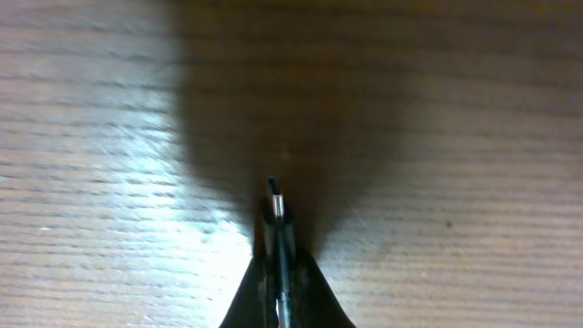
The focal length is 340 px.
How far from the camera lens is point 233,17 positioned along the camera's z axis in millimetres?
62

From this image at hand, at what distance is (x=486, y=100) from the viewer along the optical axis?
7.3cm

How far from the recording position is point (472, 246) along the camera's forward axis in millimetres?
95

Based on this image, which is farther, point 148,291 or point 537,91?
point 148,291

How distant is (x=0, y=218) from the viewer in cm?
8.3

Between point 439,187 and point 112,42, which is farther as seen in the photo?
point 439,187

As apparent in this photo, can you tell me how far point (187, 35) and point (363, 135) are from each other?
0.043 m

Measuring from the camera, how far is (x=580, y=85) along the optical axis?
0.072 m

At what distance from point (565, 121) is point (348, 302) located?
73 mm

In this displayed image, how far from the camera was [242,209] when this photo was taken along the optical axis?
0.085 m

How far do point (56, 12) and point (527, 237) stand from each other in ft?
0.404

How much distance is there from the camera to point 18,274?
0.308 ft

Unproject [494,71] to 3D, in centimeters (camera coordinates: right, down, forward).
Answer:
(4.1, -1.9, 7.0)

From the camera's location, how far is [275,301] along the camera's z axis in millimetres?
91

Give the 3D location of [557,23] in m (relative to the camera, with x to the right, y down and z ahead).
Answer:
(0.051, -0.027, 0.066)

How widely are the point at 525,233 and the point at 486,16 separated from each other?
0.198 ft

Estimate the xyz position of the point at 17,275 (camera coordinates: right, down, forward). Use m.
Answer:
(-0.081, 0.033, 0.094)

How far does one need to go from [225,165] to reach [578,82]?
0.253ft

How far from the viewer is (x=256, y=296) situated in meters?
0.072

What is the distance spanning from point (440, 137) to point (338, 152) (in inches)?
0.91

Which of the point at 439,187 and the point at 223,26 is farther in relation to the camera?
the point at 439,187
